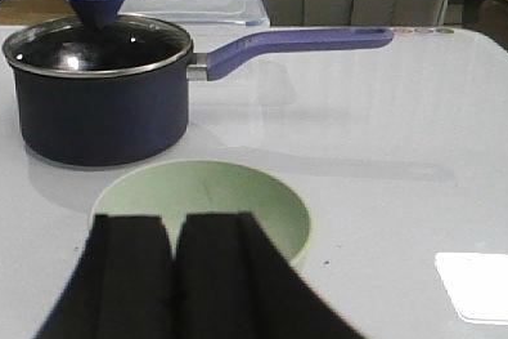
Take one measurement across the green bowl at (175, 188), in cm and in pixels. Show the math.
True span: about 13.1 cm
Opposite edges: (102, 194), (309, 217)
Span in the image = sqrt((309 - 102)^2 + (217 - 194)^2) = 208 px
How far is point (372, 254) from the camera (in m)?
0.440
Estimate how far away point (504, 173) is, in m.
0.540
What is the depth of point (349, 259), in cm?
43.6
